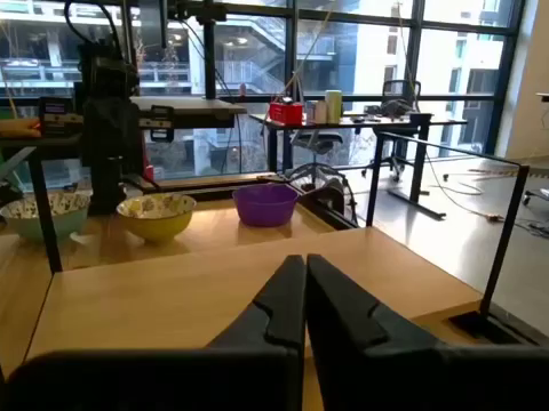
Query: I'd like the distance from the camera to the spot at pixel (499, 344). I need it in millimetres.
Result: 335
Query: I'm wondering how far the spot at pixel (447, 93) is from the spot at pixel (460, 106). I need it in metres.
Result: 0.224
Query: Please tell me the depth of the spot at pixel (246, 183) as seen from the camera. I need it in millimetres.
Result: 858
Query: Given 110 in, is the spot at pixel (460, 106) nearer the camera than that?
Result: nope
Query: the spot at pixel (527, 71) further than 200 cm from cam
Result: yep
